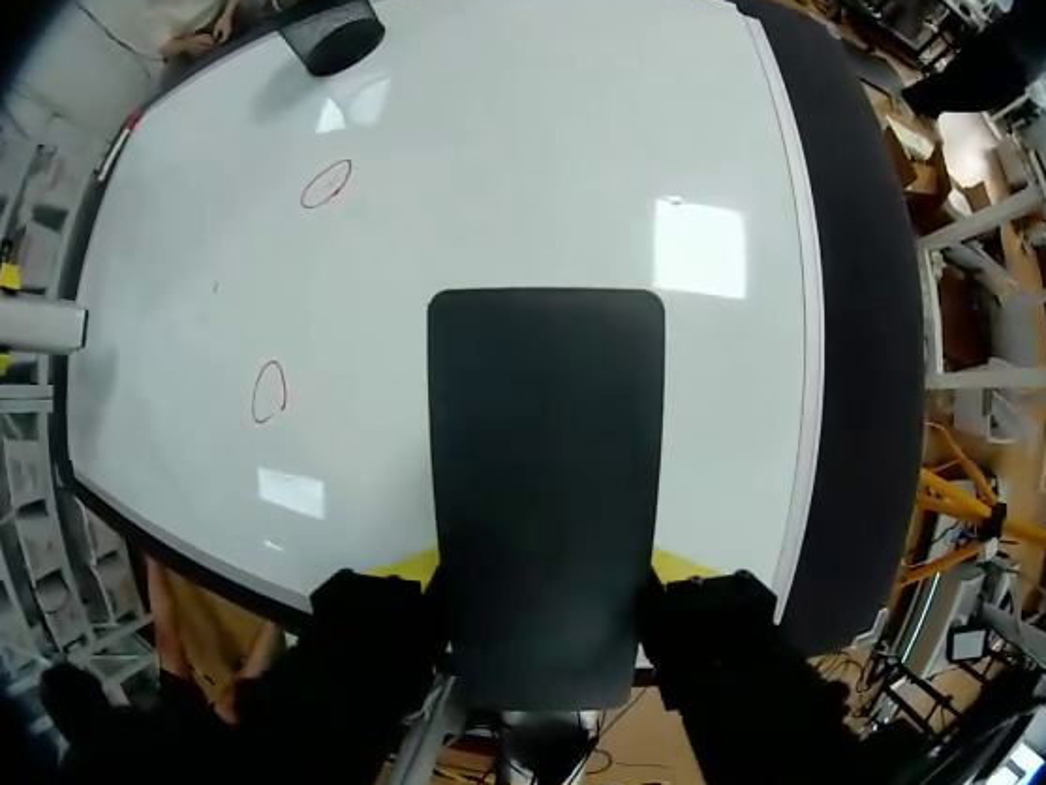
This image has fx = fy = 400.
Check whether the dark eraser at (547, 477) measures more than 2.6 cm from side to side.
yes
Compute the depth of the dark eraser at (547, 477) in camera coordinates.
Close to 3.3 in.
